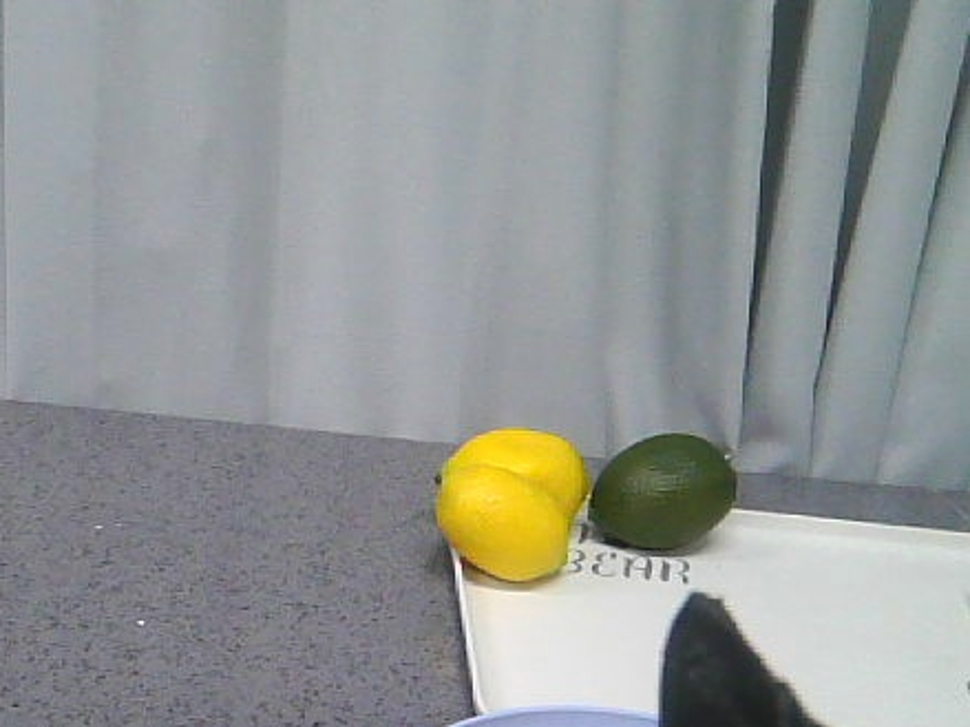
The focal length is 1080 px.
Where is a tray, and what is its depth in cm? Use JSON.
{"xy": [853, 608], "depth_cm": 62.0}
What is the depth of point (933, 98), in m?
0.675
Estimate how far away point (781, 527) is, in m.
0.696
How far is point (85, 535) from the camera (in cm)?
60.9
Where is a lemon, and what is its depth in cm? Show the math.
Pixel: (500, 520)
Opposite edges: (439, 491), (567, 555)
Size in pixels = sqrt((567 - 439)**2 + (555 - 491)**2) = 143 px
Actual size ~ 7.7 cm
Distance = focal length * actual size / size in pixels = 1080 * 7.7 / 143 = 58.2 cm
